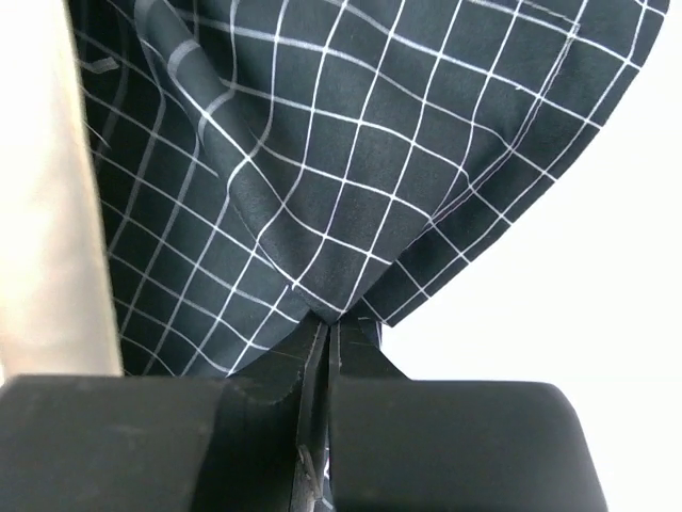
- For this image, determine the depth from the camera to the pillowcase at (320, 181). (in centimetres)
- Roughly 13.5 centimetres.
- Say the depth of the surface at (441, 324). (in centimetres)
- Roughly 16.4 centimetres.
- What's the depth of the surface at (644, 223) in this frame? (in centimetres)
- Roughly 14.5 centimetres.
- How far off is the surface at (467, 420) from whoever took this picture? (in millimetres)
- Roughly 32 millimetres.
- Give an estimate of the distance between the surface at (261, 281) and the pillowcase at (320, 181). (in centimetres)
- Roughly 4.7 centimetres.
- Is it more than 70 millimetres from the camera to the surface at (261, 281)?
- Yes.
